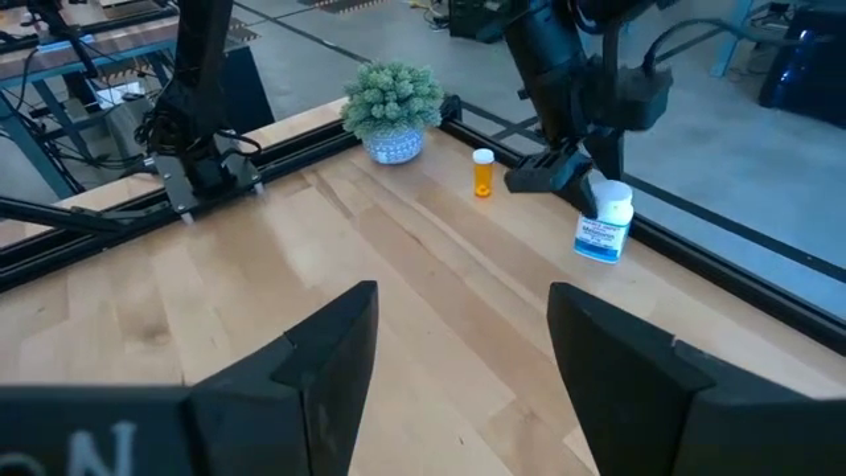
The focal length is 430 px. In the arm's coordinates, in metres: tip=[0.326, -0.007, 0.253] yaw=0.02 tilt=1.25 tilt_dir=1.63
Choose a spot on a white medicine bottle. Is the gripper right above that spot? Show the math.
White medicine bottle: at (604, 221)
Spot straight below the gripper: below the image
Error right in the image ≈ 0.149 m
Error up in the image ≈ 0.271 m
Image right, in the arm's axes = (cos(yaw), sin(yaw)) = (cos(0.02), sin(0.02)) = (1.000, 0.020)
Image up, in the arm's axes = (-sin(yaw), cos(yaw)) = (-0.020, 1.000)
Move = error right * image right + error up * image up = 0.149 * (1.000, 0.020) + 0.271 * (-0.020, 1.000) = (0.144, 0.274) m
New position = tip + move = (0.326, -0.007) + (0.144, 0.274) = (0.470, 0.267) m
Distance to move = sqrt(0.144^2 + 0.274^2) = 0.310 m
Lined up (within 0.02 m)? 0.310 >= 0.02, so no
